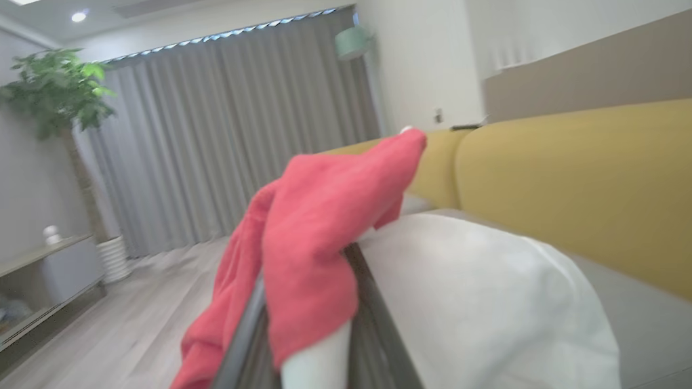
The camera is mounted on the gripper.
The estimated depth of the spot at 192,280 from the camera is 229 cm.
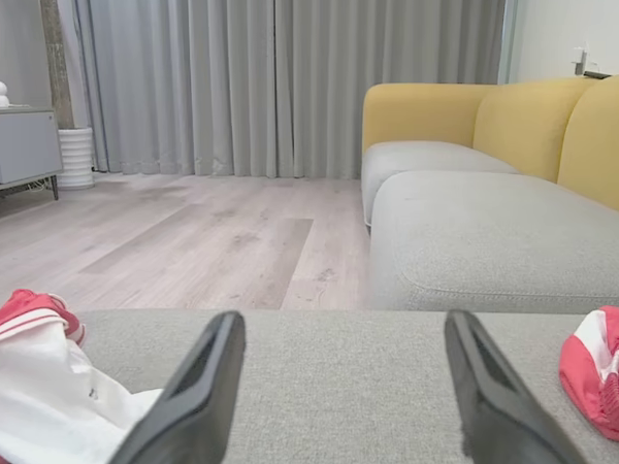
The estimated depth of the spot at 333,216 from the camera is 260 cm.
